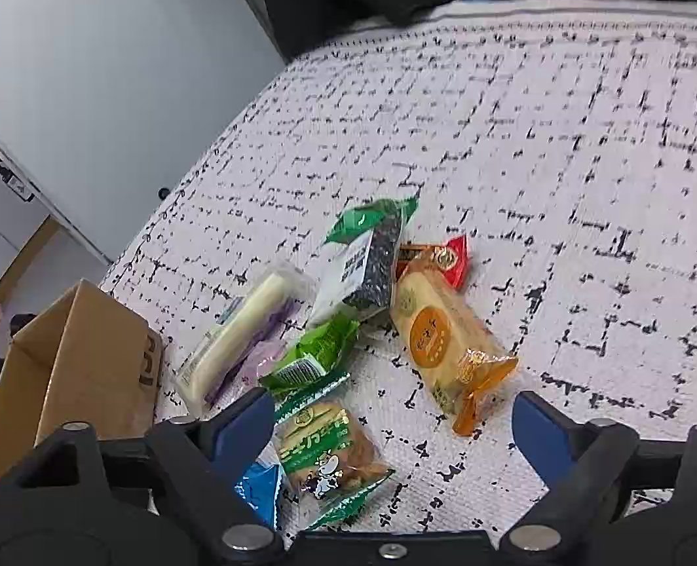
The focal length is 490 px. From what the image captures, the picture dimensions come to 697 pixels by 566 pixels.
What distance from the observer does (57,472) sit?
7.5cm

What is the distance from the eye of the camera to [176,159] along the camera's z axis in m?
1.488

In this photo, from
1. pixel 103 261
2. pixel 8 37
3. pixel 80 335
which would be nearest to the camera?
pixel 80 335

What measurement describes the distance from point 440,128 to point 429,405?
248mm

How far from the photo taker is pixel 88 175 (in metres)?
1.306

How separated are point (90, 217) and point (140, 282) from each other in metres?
1.031

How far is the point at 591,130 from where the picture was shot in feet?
0.994

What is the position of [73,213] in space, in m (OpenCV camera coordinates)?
(-0.840, -0.205, 1.308)

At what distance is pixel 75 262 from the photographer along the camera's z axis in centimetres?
183.0

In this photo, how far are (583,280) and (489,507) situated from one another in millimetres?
128

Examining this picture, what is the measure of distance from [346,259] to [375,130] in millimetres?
182

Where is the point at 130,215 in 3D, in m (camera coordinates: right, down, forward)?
(-0.696, -0.210, 1.437)

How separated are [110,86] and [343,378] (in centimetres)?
138.2

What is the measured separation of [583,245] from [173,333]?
34.6 centimetres

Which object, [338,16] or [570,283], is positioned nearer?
[570,283]

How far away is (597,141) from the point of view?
0.293m

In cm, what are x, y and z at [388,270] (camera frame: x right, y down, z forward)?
(2.2, -0.7, 27.2)

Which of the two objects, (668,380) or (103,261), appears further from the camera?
(103,261)

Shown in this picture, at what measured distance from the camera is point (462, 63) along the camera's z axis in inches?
17.27

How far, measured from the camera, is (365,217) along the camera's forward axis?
31.7 centimetres

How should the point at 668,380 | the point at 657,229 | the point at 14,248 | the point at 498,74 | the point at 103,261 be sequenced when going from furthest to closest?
the point at 14,248, the point at 103,261, the point at 498,74, the point at 657,229, the point at 668,380

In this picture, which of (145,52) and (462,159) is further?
(145,52)

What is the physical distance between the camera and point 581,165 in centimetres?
28.9
